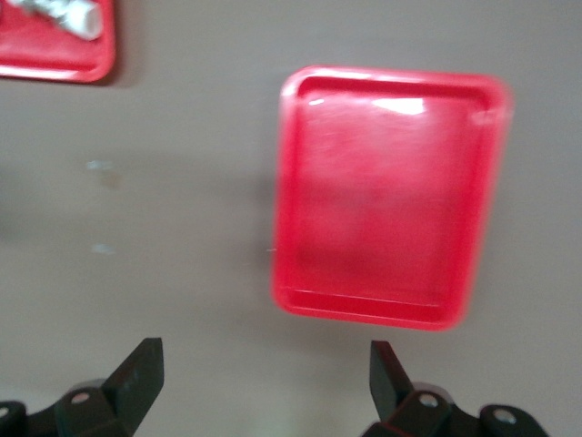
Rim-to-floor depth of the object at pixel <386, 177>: 3.1 centimeters
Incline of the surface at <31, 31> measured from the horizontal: 1 degree
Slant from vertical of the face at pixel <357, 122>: 89 degrees
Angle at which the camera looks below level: 74 degrees
